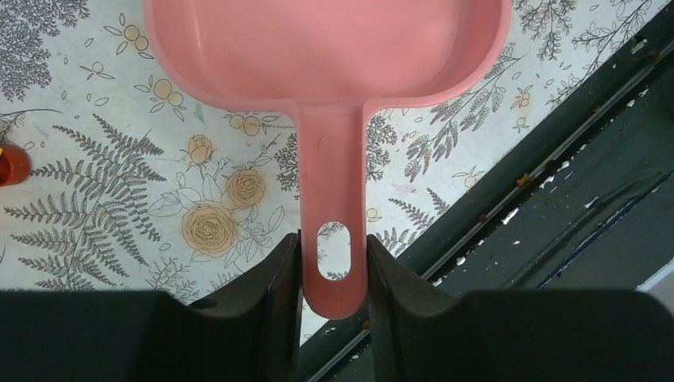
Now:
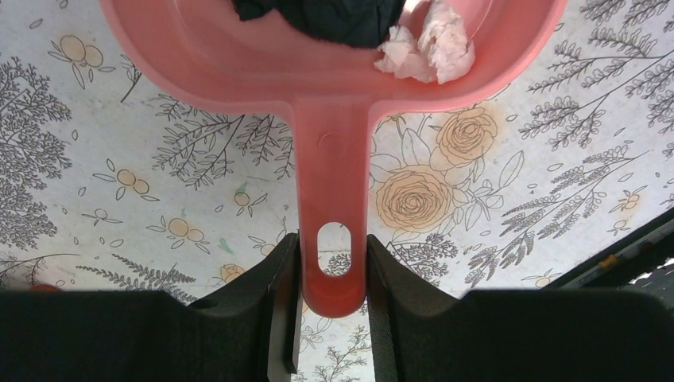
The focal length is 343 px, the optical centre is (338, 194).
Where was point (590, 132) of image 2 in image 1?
hidden
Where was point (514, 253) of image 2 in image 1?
[443, 144]
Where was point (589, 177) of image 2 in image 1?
[490, 72]
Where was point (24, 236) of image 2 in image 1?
[16, 85]
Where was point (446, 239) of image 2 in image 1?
[387, 123]
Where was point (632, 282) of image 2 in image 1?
[541, 186]
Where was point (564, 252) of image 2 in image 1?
[483, 147]
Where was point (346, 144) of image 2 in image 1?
moved
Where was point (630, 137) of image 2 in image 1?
[513, 40]
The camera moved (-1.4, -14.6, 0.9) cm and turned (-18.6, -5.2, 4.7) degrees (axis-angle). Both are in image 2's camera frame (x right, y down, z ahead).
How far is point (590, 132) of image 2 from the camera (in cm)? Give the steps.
In image 1: hidden, so can't triangulate
Depth ≈ 15.4 cm
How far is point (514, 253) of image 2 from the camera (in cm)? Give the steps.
In image 1: (443, 144)
Lens distortion: small
With the camera's turn undone = (443, 144) rotated by (18.6, 5.2, -4.7) degrees = (483, 4)
Parallax in y = 4 - 253 = -249 px
Pixels from centre = 4 - 194 = -190 px
Depth = (focal length * move down - pixels from centre * move ahead) / parallax = (343 * (-14.6) - (-190) * 0.9) / (-249) = (-5007.8 - (-171)) / (-249) = -4836.8 / (-249) = 19.4 cm
